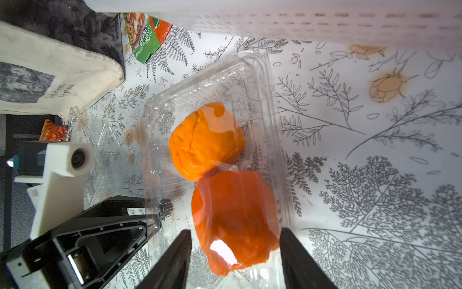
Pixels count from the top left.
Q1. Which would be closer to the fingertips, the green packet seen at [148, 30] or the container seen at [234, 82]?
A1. container

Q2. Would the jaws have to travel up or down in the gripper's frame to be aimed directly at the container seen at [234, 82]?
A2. up

